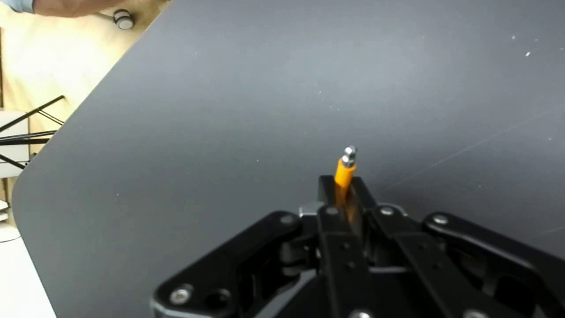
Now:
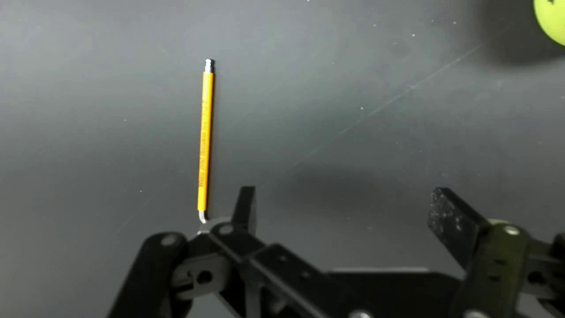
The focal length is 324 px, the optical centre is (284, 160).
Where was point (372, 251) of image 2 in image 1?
out of view
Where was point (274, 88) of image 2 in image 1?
[452, 155]
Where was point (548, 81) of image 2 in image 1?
out of view
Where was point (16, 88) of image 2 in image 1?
[161, 109]
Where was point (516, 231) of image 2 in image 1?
on the gripper
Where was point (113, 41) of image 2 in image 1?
[267, 76]
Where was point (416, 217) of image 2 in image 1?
out of view
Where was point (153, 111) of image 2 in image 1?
[292, 155]
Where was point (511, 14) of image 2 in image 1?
out of view
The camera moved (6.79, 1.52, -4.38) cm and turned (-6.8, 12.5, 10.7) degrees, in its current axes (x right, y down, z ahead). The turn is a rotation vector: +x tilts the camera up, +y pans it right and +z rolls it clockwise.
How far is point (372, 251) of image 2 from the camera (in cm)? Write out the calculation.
Same point in image 1: out of view, so can't triangulate
Depth ≈ 31.2 cm
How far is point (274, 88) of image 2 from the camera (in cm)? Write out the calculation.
Same point in image 1: (452, 155)
Lens distortion: small
Without the rotation = (452, 155) rotated by (6.8, -12.5, -10.7) degrees = (365, 96)
Parallax in x = 365 - 274 = 91 px
Pixels from centre = 365 - 284 = 81 px
Depth = (focal length · move right - pixels from centre · move ahead) / parallax = (324 · 6.79 - 81 · (-4.38)) / 91 = (2199.96 - (-354.78)) / 91 = 2554.74 / 91 = 28.1 cm
